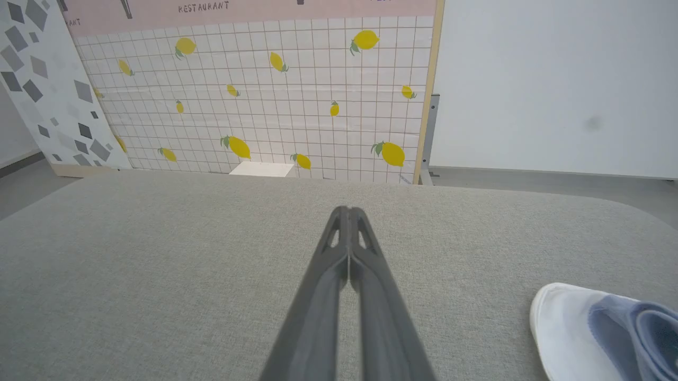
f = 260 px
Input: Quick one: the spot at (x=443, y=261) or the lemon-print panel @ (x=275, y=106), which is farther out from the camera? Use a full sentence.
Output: Out of the lemon-print panel @ (x=275, y=106) and the spot at (x=443, y=261), the one further from the camera is the lemon-print panel @ (x=275, y=106).
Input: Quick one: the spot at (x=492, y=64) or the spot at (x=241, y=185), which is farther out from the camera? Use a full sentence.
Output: Out of the spot at (x=241, y=185) and the spot at (x=492, y=64), the one further from the camera is the spot at (x=492, y=64).
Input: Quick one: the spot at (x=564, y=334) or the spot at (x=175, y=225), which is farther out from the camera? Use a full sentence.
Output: Out of the spot at (x=175, y=225) and the spot at (x=564, y=334), the one further from the camera is the spot at (x=175, y=225).
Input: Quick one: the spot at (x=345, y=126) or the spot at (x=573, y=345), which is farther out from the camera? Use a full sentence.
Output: Out of the spot at (x=573, y=345) and the spot at (x=345, y=126), the one further from the camera is the spot at (x=345, y=126).
